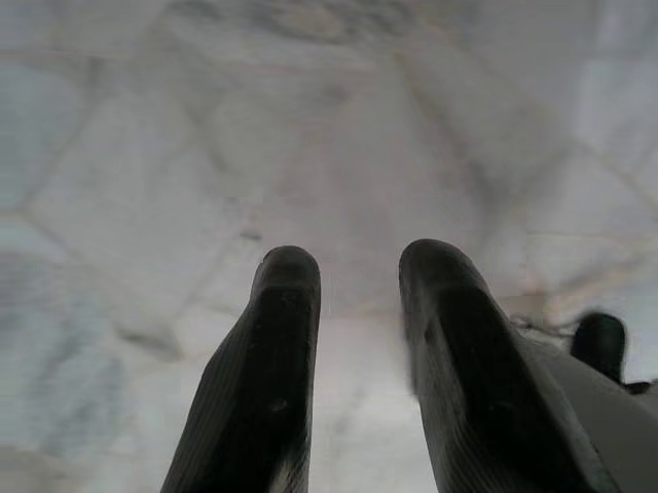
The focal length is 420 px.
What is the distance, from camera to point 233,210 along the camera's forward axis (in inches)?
26.30

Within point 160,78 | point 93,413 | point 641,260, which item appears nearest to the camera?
point 641,260

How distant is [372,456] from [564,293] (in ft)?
1.285

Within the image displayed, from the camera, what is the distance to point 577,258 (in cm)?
63.7

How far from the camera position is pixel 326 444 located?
2.167 feet

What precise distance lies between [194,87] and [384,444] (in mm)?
686

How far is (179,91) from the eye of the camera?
75.9 centimetres

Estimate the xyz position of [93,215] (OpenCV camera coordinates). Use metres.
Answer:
(-0.436, -0.056, 0.756)

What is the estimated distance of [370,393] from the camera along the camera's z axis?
0.656 m

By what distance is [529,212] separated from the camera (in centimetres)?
64.2

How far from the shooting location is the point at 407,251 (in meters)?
0.107

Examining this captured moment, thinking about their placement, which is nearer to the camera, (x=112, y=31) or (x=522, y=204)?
(x=522, y=204)

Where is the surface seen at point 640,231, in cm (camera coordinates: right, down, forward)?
(46.5, -2.2, 63.2)

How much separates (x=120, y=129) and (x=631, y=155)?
0.878m

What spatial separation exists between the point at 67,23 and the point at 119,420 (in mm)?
776

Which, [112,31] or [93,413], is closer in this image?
[93,413]

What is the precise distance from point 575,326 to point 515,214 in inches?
7.64

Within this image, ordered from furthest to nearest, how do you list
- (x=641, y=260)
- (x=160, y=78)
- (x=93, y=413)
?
(x=160, y=78) → (x=93, y=413) → (x=641, y=260)

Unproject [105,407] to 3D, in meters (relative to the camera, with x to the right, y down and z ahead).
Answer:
(-0.378, 0.268, 0.689)

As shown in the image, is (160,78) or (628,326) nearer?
(628,326)

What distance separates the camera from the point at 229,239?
0.667m

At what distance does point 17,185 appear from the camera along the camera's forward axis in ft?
2.670

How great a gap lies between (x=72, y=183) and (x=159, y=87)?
0.248m
